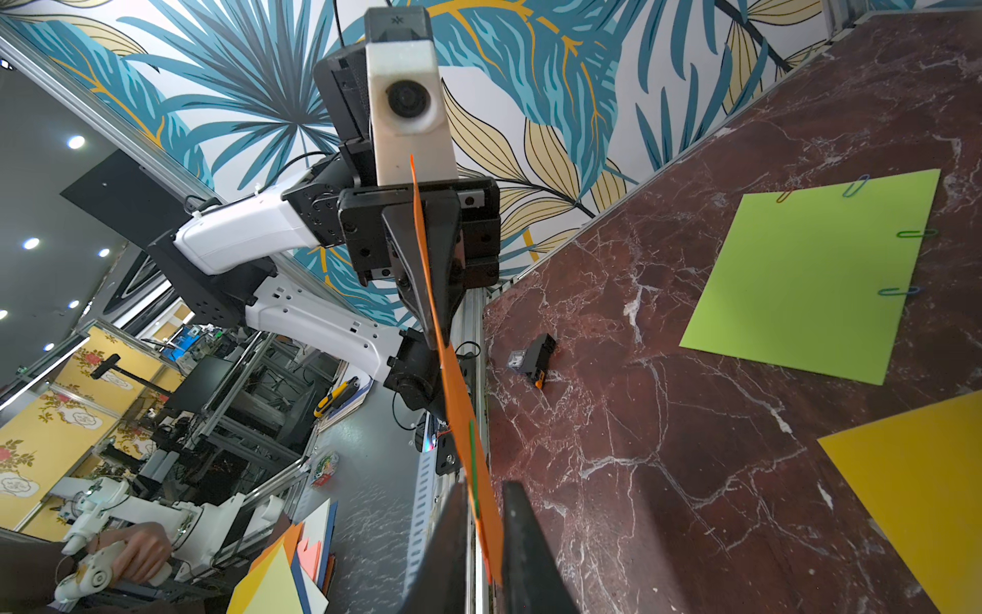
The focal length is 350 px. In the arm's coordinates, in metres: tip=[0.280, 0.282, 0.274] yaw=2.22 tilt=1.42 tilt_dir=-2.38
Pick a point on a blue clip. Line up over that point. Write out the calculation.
Blue clip: at (888, 290)
Spot straight below the gripper: below the picture
Error right in the picture ~ 0.224 m
Error up in the picture ~ 0.188 m
Picture right, in the arm's axes = (cos(yaw), sin(yaw)) = (cos(2.22), sin(2.22)) = (-0.605, 0.797)
Picture up, in the arm's axes = (-sin(yaw), cos(yaw)) = (-0.797, -0.605)
Move = error right * picture right + error up * picture up = 0.224 * (-0.605, 0.797) + 0.188 * (-0.797, -0.605) = (-0.285, 0.065) m
Goal = tip + move = (0.280, 0.282) + (-0.285, 0.065) = (-0.005, 0.347) m
Distance to move = sqrt((-0.285)**2 + 0.065**2) = 0.292 m
Lined up before moving (within 0.02 m)? 0.292 >= 0.02, so no
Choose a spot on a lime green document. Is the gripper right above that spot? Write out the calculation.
Lime green document: at (793, 308)
Spot straight below the gripper: below the picture
Error right in the picture ~ 0.169 m
Error up in the picture ~ 0.211 m
Picture right, in the arm's axes = (cos(yaw), sin(yaw)) = (cos(2.22), sin(2.22)) = (-0.605, 0.797)
Picture up, in the arm's axes = (-sin(yaw), cos(yaw)) = (-0.797, -0.605)
Move = error right * picture right + error up * picture up = 0.169 * (-0.605, 0.797) + 0.211 * (-0.797, -0.605) = (-0.270, 0.007) m
Goal = tip + move = (0.280, 0.282) + (-0.270, 0.007) = (0.010, 0.289) m
Distance to move = sqrt((-0.270)**2 + 0.007**2) = 0.270 m
Lined up (within 0.02 m)? 0.270 >= 0.02, so no
